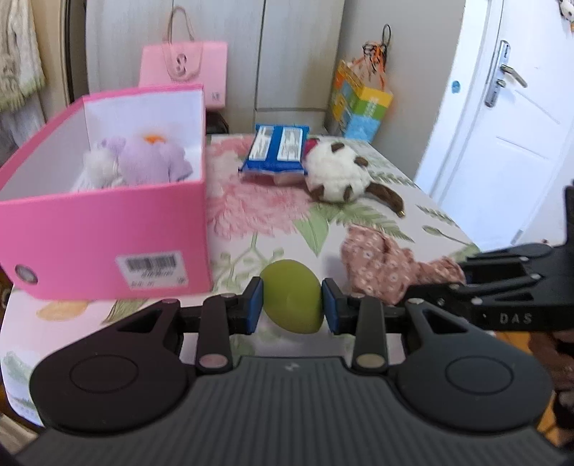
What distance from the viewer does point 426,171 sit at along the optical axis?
2.320 feet

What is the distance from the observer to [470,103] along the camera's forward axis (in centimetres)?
57.2

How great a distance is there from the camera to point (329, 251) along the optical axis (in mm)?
279

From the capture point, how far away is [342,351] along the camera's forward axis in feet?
0.621

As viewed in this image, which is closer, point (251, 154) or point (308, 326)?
point (308, 326)

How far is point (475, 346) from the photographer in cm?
5.5

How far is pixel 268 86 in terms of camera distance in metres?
1.038

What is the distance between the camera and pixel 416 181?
730 mm

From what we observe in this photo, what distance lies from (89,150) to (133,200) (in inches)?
13.32

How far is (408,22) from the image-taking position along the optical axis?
23.67 inches

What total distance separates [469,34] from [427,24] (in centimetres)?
14.6

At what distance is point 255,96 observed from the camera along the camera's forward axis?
105.2 centimetres

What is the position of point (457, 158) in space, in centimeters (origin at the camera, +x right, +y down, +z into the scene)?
(51.3, -19.5, 69.1)

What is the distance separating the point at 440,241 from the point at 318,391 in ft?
1.084

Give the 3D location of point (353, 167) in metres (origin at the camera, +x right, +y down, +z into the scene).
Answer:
(0.076, -0.066, 0.314)

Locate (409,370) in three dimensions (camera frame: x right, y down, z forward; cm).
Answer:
(2.9, 3.6, 5.3)

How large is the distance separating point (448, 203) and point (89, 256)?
959mm

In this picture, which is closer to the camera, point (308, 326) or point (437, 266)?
point (308, 326)

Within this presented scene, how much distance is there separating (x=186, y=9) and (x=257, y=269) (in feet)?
3.334

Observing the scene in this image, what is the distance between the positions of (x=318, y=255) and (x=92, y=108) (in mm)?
400

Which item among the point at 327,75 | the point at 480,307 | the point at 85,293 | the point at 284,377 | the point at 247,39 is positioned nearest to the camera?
the point at 284,377

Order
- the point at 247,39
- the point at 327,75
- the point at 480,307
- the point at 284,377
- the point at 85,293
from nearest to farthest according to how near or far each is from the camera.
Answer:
the point at 284,377, the point at 480,307, the point at 85,293, the point at 247,39, the point at 327,75

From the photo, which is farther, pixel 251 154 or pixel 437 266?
pixel 251 154
